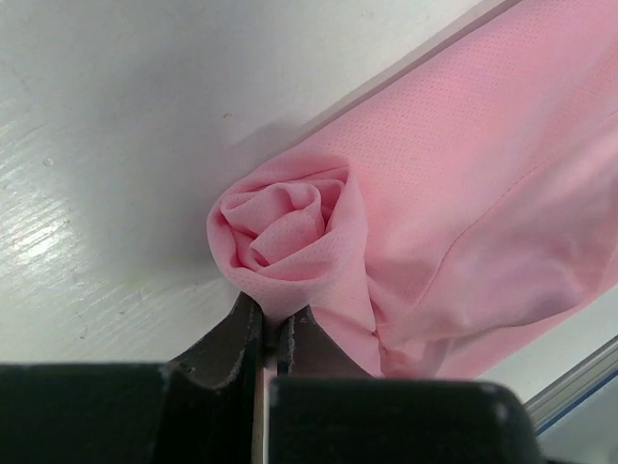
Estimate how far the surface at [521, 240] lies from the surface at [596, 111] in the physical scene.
6.4 centimeters

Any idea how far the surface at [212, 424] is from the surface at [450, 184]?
14.6 centimeters

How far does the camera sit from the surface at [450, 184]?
17.0 centimeters

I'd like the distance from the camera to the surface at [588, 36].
16.4 centimeters

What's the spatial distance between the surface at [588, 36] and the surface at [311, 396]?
19.1 centimeters

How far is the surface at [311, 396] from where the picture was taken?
3.2 centimeters

